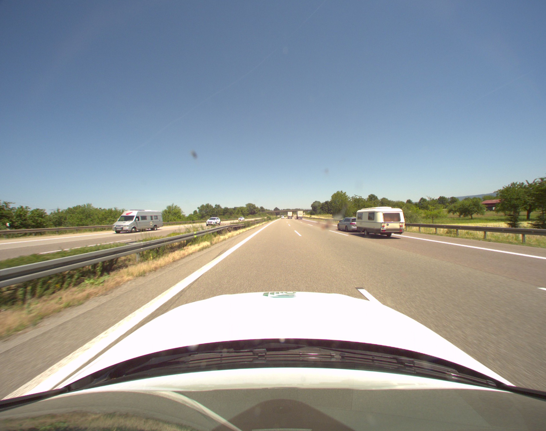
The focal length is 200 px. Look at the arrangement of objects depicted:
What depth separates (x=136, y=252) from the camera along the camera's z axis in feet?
21.7

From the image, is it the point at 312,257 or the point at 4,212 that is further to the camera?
the point at 4,212

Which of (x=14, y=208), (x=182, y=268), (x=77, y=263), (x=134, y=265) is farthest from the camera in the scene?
(x=14, y=208)

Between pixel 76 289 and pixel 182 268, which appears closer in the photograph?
pixel 76 289

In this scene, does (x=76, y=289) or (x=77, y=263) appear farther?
(x=77, y=263)

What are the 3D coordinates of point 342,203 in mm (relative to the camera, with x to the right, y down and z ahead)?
(18432, -3103, 57570)

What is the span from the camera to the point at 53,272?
4.23m

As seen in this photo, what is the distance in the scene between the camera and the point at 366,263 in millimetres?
6493

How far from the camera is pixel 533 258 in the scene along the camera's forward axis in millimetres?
7106

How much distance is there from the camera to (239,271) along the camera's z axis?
18.6ft

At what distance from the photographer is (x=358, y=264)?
6522mm

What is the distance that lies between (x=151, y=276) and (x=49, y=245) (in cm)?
1365

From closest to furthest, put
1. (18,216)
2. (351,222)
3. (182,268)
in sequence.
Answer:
1. (182,268)
2. (351,222)
3. (18,216)

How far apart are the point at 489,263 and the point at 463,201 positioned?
61.4m

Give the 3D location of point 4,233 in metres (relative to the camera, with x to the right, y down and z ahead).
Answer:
(-22.82, 1.63, 17.12)

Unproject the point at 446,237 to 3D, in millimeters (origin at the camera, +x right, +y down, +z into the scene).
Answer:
(11594, 1578, 13940)

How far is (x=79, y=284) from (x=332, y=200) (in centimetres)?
5812

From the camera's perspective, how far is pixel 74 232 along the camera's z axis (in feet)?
74.1

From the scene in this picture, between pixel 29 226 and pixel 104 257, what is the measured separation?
87.1 ft

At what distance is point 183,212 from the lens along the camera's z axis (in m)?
57.2

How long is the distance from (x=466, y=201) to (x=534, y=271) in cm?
6202

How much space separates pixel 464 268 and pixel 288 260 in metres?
5.09

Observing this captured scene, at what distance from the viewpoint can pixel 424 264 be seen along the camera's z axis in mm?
6301
